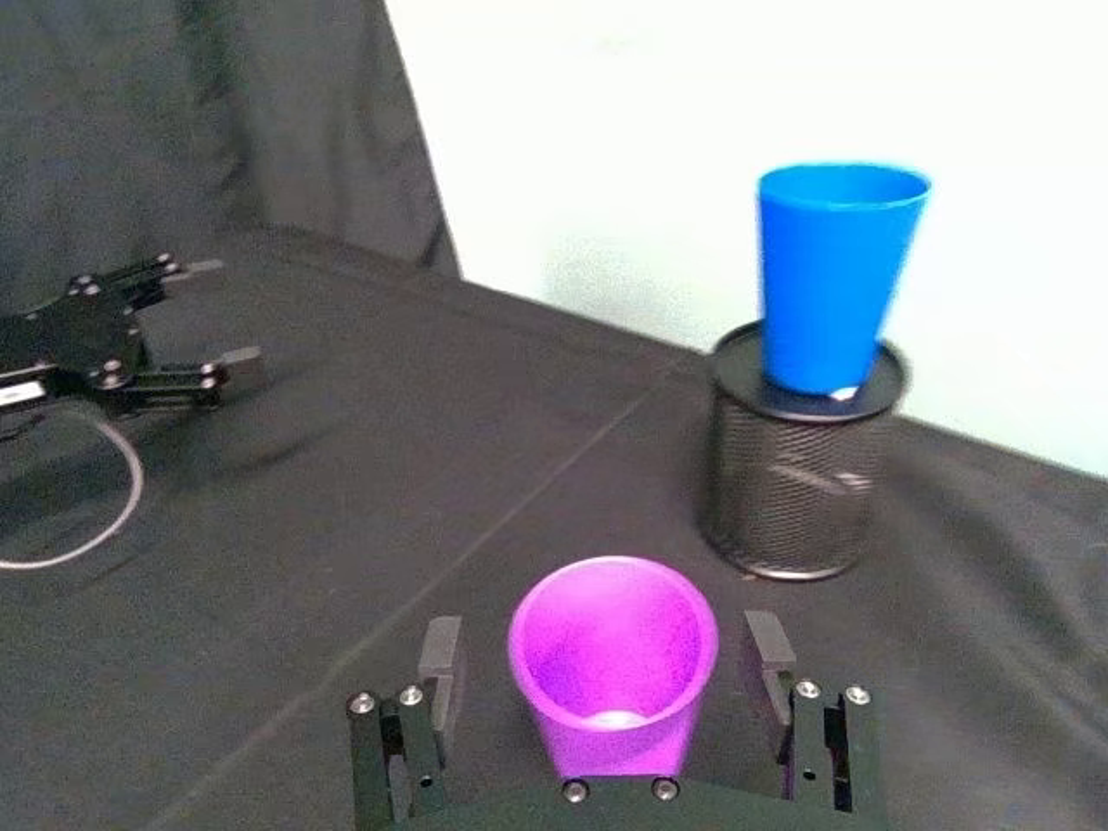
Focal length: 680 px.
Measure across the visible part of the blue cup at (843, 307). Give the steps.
Physical span ≈ 9.5 cm
Endpoints: (843, 165), (843, 388)
Span in the image = 388 − 165 = 223 px
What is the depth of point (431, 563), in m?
0.356
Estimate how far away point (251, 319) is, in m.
0.614
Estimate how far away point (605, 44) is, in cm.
74.0
